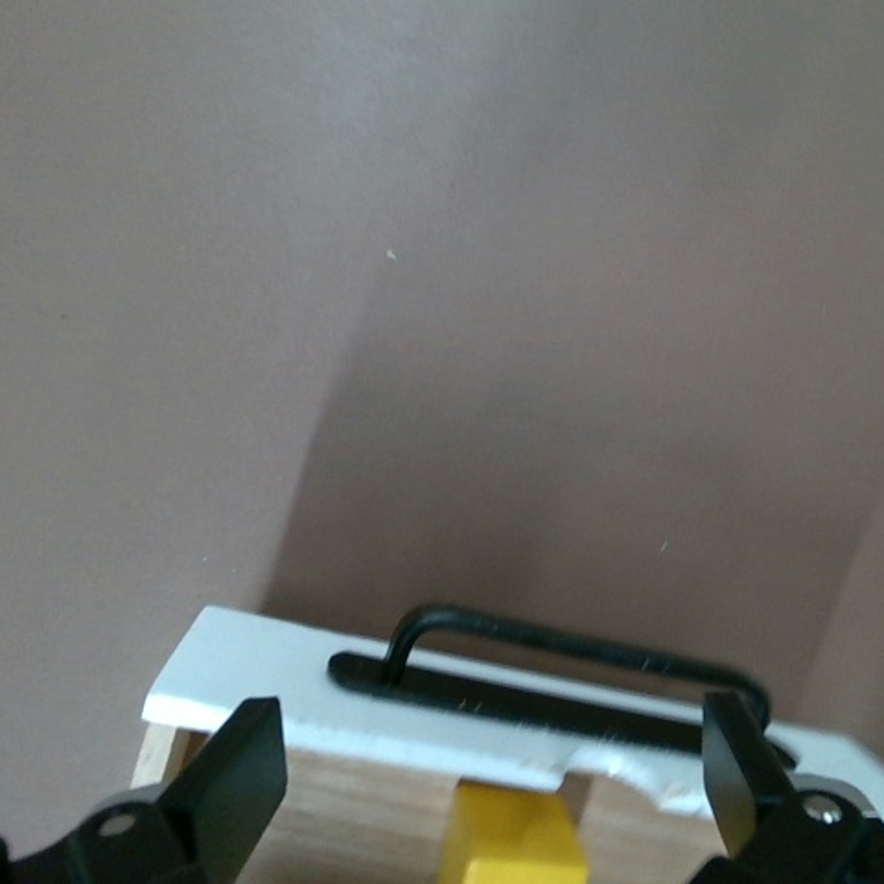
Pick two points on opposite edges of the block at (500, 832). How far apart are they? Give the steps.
True span ≈ 5.4 cm
Opposite edges: (446, 832), (577, 832)
Span in the image = 577 - 446 = 131 px
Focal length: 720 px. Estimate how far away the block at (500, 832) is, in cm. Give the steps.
Depth = focal length · true span / span in the image = 720 · 5.4 / 131 = 29.7 cm
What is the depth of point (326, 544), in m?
0.406
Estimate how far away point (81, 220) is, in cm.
35.3
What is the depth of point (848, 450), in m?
0.462
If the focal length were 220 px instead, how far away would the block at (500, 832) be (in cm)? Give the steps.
Depth = focal length · true span / span in the image = 220 · 5.4 / 131 = 9.1 cm
